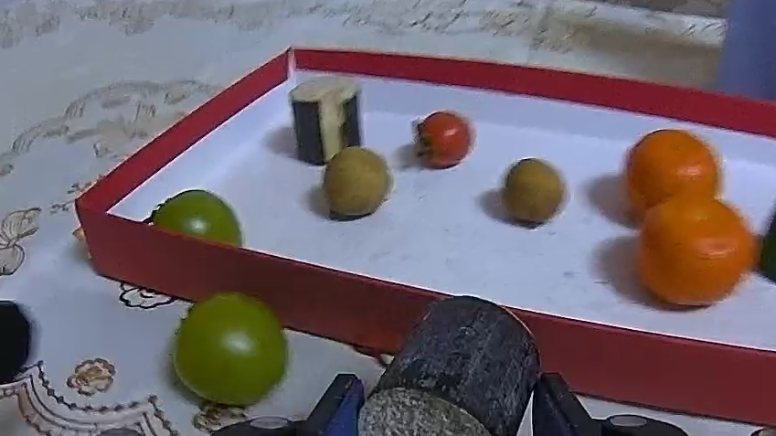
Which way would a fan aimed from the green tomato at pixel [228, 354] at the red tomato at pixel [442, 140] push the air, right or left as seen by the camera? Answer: right
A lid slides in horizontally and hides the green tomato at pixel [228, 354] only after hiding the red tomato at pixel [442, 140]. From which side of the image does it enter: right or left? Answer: right
